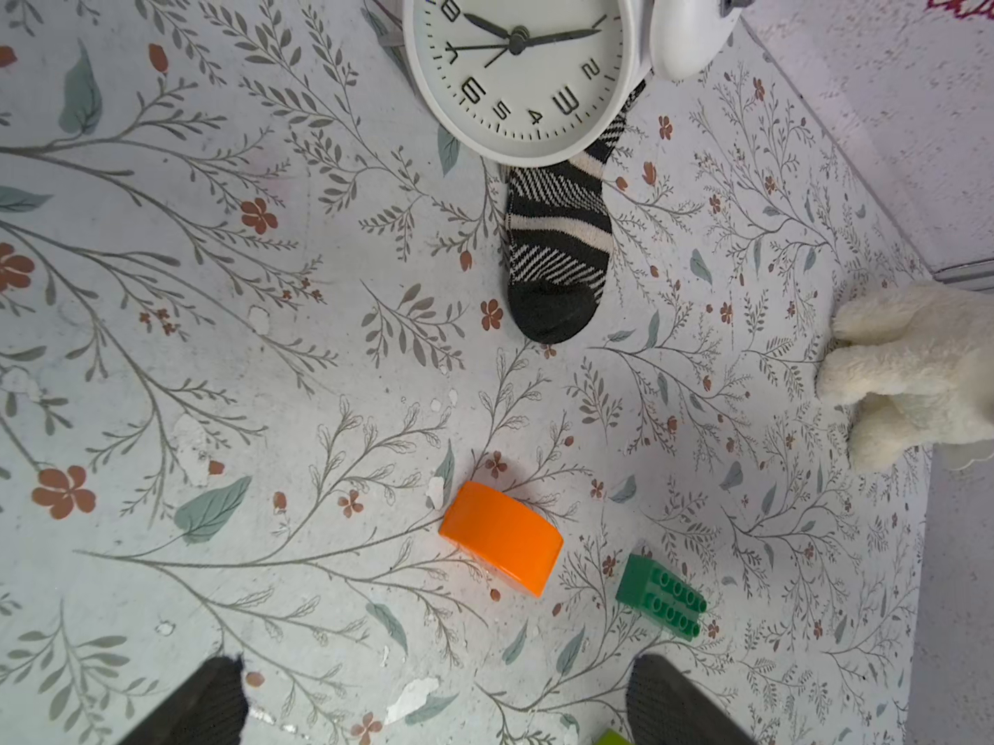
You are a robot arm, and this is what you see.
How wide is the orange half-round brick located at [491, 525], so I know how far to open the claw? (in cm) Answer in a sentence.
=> The orange half-round brick located at [491, 525] is approximately 3.1 cm in width.
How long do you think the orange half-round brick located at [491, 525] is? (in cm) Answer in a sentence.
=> The longest measurement of the orange half-round brick located at [491, 525] is around 5.8 cm.
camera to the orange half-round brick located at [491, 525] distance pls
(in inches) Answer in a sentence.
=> The estimated depth of the orange half-round brick located at [491, 525] from the camera is 9.1 in.
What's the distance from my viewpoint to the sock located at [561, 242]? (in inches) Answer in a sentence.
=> The distance between the lens and the sock located at [561, 242] is 10.6 in.
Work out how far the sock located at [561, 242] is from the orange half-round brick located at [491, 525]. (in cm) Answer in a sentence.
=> The distance separating the sock located at [561, 242] and the orange half-round brick located at [491, 525] is roughly 15.5 cm.
